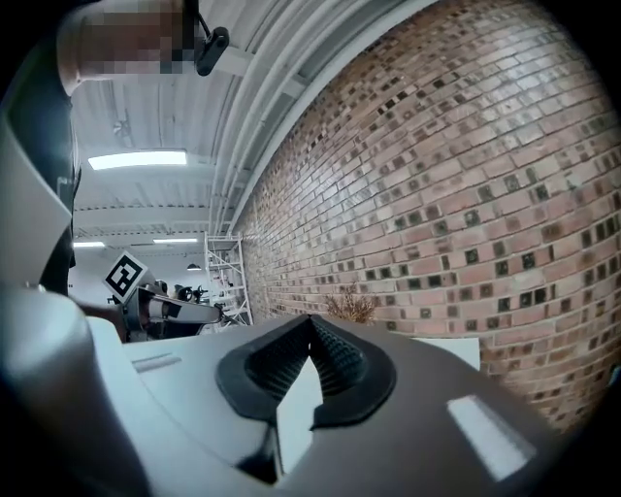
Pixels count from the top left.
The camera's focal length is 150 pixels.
Q: Estimate the distance that separates the surface at (258, 138) and the surface at (263, 292).
A. 3.59 meters
B. 2.04 meters
A: B
Q: Tell which is farther away: the surface at (265, 182) or the surface at (297, 348).
A. the surface at (265, 182)
B. the surface at (297, 348)
A: A
Q: how much further is the surface at (238, 237) than the surface at (263, 292) from the cam
A. 0.73 meters
B. 1.12 meters
C. 0.47 meters
A: A
Q: Tell me if the surface at (258, 138) is beyond 4 meters from the camera.
A. No
B. Yes
A: A
Q: Does the surface at (288, 176) lie farther from the camera than the surface at (322, 226)?
A. Yes
B. No
A: A
Q: Compute the norm of the vector from the surface at (297, 348) to the surface at (288, 176).
A. 0.75 meters
B. 0.27 meters
C. 1.27 meters
D. 0.45 meters
A: C
Q: Give the 3D distance separating the surface at (265, 182) and the surface at (238, 237).
A. 3.39 meters
B. 2.11 meters
C. 1.31 meters
A: C
